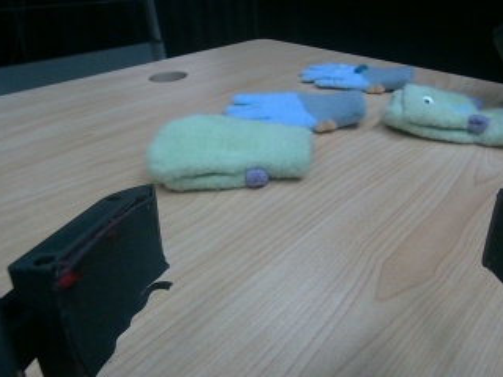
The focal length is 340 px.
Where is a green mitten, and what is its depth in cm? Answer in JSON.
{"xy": [212, 153], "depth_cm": 22.9}
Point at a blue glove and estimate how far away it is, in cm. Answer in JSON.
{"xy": [321, 113], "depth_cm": 30.5}
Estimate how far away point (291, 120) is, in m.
0.306
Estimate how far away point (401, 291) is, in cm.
16.0
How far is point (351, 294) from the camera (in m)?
0.158
